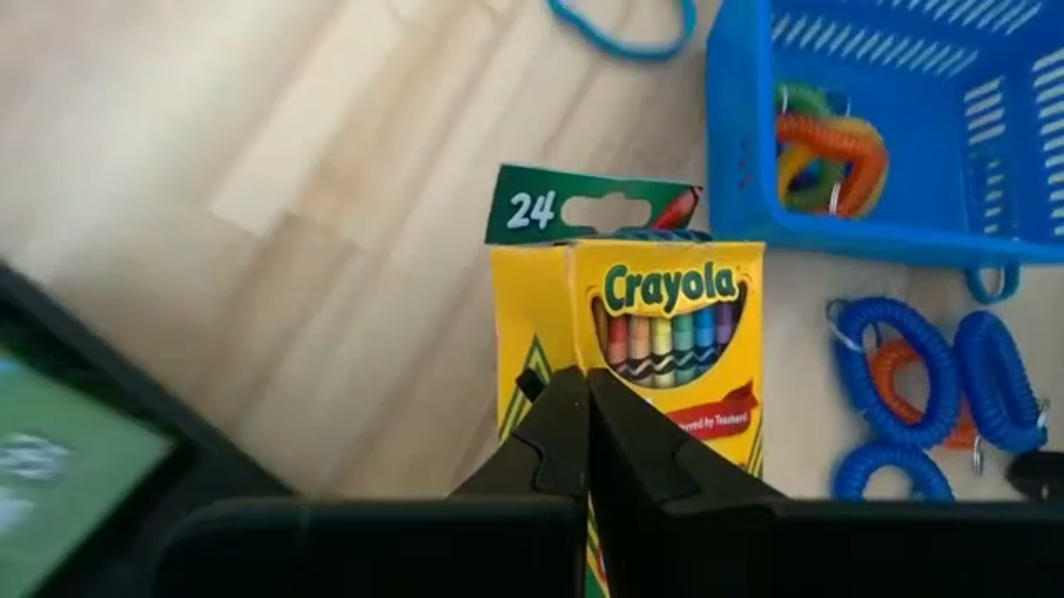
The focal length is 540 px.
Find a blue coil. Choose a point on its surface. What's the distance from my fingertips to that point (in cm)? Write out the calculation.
Where the fingertips would meet: pixel (586, 397), depth: about 11.0 cm
Blue coil: pixel (1003, 401), depth: about 21.1 cm
Ahead = object depth - fingertip depth = 21.1 - 11.0 = 10.1 cm
Right of the fingertips: about 17.5 cm
Down from the fingertips: about 2.0 cm
Total distance = sqrt(ahead^2 + right^2 + down^2) = sqrt(10.1^2 + 17.5^2 + 2.0^2) = 20.3 cm
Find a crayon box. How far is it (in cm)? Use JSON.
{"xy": [634, 301], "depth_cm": 11.5}
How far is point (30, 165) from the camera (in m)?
0.166
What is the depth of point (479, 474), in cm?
6.4
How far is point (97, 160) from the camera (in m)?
0.171
